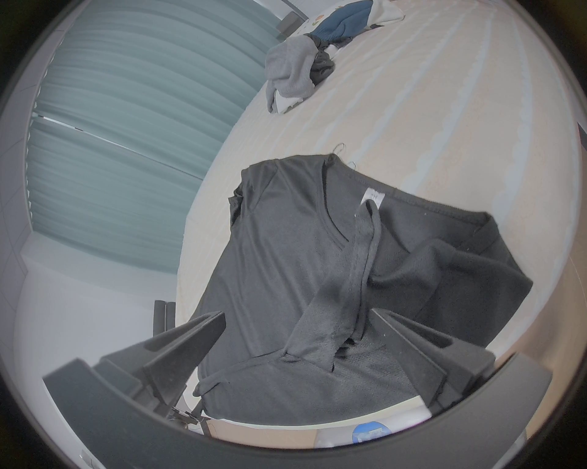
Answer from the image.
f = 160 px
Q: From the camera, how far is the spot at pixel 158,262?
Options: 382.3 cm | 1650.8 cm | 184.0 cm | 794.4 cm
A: 184.0 cm
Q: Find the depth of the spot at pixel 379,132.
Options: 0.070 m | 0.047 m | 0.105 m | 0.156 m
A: 0.156 m
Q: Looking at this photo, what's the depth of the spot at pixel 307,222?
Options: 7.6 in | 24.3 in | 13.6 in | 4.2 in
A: 7.6 in
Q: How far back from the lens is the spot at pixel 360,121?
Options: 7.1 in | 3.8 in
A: 7.1 in
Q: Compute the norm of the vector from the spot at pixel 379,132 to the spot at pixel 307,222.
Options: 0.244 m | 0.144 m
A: 0.144 m
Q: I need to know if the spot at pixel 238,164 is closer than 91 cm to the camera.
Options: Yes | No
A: Yes
